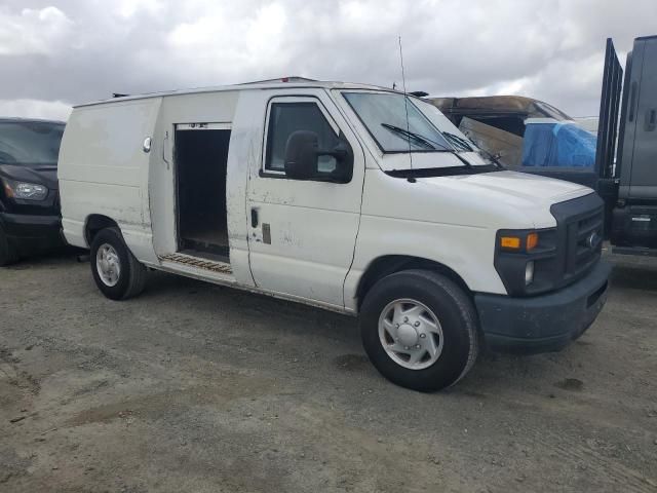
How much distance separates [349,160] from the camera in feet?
12.9

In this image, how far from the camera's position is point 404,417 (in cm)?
354

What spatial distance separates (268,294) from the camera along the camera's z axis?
184 inches

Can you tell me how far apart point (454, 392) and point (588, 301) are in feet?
3.59

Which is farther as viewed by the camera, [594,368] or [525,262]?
[594,368]

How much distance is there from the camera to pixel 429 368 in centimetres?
374

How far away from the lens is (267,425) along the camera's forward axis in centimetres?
345

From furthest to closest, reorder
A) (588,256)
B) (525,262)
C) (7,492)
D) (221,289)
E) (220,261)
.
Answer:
(221,289) > (220,261) > (588,256) > (525,262) > (7,492)

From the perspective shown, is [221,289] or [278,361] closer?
[278,361]

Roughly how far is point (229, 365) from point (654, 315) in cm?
407

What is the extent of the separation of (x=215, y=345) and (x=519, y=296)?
258 cm

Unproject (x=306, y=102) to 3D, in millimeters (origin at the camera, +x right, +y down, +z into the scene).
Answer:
(-166, -1088, 4281)

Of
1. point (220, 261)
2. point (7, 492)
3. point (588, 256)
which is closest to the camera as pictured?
point (7, 492)

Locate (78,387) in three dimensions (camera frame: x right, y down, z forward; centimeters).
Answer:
(-176, 99, 399)

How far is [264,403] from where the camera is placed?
3.75 m

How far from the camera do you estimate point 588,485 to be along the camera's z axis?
2.87 m

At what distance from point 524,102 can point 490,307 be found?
789cm

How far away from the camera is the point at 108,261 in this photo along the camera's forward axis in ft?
19.8

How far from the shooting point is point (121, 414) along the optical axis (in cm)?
360

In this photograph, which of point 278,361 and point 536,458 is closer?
point 536,458

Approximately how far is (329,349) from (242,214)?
1317 mm

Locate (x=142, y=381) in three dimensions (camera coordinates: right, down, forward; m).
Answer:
(-1.34, 0.97, 4.09)

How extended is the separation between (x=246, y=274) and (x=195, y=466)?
6.27 ft
